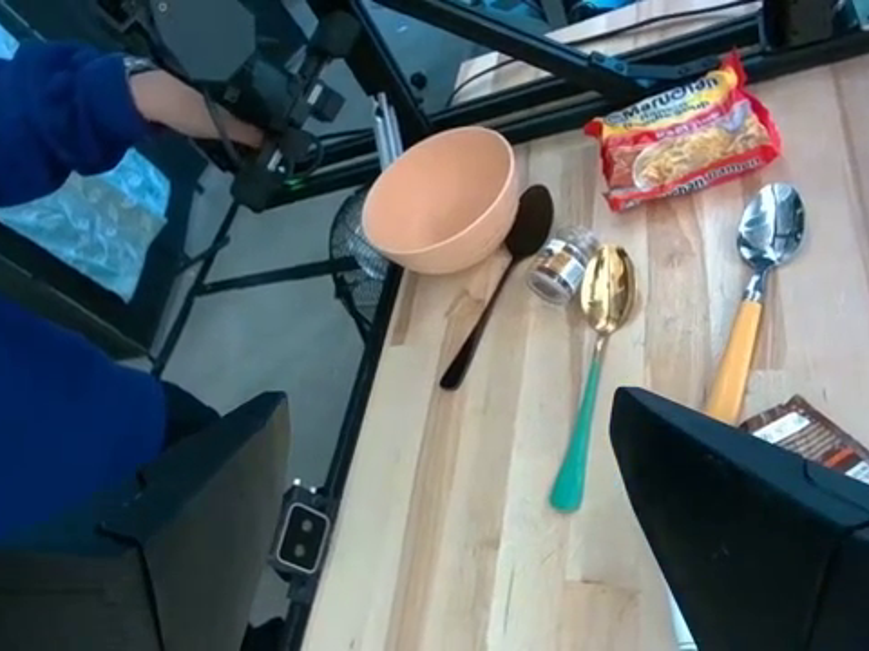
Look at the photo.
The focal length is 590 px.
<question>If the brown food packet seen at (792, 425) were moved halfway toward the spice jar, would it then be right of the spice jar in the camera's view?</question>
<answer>Yes.</answer>
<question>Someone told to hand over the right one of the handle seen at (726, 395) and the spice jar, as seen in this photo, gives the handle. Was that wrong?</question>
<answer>No.</answer>
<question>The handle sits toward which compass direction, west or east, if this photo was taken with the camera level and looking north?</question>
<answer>East.</answer>
